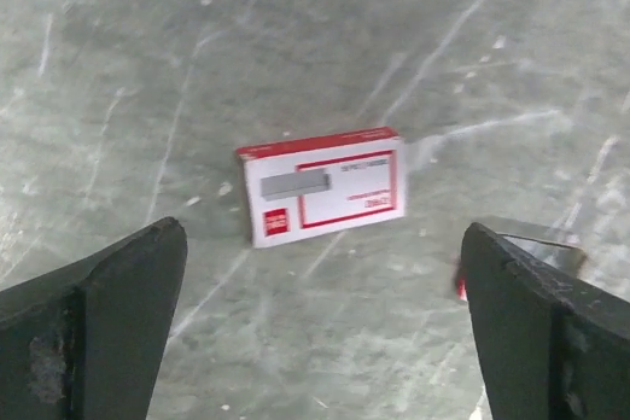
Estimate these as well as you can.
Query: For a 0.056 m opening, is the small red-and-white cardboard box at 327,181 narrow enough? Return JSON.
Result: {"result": true}
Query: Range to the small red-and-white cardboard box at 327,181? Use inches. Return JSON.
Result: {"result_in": 8.3}
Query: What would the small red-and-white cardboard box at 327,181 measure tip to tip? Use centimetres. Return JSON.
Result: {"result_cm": 6.7}
